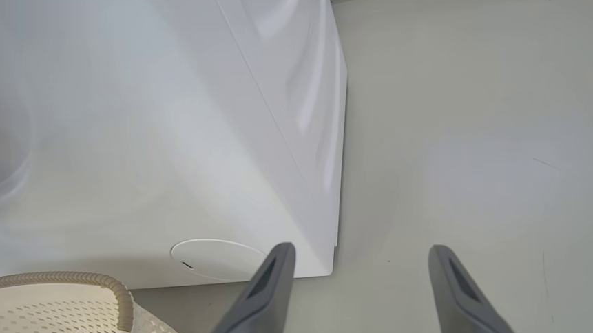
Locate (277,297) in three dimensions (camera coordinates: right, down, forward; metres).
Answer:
(-0.005, 0.032, 0.082)

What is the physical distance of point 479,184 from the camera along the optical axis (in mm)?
404

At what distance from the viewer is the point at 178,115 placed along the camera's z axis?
21.8 centimetres

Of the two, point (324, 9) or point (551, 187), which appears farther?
point (324, 9)

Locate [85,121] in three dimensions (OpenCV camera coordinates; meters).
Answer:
(-0.129, -0.027, 0.231)

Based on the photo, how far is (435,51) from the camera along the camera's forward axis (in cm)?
61.1

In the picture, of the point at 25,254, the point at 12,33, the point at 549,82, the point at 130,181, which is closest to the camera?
the point at 12,33

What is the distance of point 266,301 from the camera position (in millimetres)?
78

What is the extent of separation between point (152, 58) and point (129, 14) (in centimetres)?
2.3

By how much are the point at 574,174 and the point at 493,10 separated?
422 mm

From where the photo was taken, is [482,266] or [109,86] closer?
[109,86]

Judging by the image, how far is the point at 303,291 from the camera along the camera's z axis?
0.40 m

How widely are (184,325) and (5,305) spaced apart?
0.676ft

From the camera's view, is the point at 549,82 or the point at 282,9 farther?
the point at 549,82

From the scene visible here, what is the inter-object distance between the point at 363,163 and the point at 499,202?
19.6 cm

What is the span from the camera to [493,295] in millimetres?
313

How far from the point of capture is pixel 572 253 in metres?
0.31

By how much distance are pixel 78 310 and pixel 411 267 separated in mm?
396

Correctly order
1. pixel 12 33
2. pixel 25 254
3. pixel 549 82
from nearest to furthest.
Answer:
pixel 12 33, pixel 25 254, pixel 549 82

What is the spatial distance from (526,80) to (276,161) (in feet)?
1.49

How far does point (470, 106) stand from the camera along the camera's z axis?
0.49 meters

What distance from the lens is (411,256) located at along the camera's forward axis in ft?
1.24

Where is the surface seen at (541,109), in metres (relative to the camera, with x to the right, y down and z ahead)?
(0.354, -0.086, 0.443)
